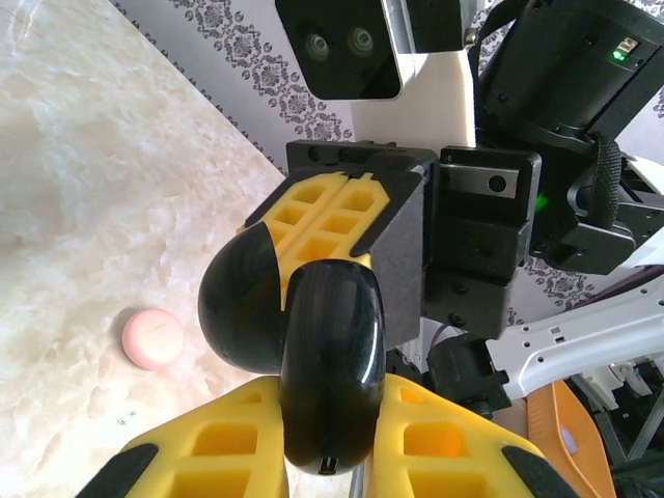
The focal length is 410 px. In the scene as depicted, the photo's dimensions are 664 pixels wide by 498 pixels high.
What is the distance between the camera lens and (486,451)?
2.41 inches

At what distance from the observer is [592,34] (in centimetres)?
15.9

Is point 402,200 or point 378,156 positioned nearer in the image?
point 402,200

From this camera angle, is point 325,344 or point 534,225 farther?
point 534,225

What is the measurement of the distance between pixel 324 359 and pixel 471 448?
0.087ft

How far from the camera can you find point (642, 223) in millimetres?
228

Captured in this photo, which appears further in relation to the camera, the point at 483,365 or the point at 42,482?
the point at 483,365

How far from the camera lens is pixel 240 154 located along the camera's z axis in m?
0.59

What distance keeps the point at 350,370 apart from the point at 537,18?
0.17 metres

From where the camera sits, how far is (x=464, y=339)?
440mm

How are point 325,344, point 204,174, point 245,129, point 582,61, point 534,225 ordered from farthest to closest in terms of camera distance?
point 245,129 > point 204,174 > point 534,225 > point 582,61 > point 325,344

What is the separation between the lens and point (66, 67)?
1.434ft

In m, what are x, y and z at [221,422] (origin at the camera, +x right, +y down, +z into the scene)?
(-0.018, 0.029, 0.070)

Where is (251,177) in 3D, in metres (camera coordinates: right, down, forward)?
(-0.103, -0.104, 0.573)

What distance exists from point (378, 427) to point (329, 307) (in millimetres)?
22

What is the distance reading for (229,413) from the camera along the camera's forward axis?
0.07 metres

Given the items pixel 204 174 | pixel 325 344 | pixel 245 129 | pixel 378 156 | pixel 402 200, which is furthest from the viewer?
pixel 245 129

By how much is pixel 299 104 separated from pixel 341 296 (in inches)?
24.70

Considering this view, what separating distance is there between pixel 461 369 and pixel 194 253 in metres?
0.30

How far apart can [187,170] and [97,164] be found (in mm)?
110

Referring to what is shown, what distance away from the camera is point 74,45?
18.34 inches

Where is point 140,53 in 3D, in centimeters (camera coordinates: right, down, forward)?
(-25.2, -27.1, 55.1)

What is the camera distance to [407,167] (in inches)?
5.28
